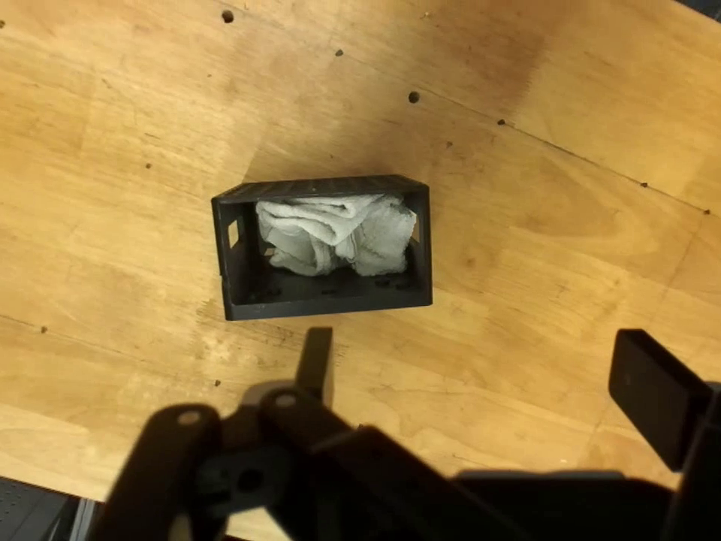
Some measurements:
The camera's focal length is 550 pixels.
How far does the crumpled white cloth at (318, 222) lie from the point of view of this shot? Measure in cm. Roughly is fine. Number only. 35
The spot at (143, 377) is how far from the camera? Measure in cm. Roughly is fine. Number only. 49
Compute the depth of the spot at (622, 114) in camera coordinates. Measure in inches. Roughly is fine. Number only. 19
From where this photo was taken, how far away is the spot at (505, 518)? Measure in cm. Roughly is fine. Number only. 7
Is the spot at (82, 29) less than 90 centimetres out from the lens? yes
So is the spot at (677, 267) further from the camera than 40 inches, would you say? no
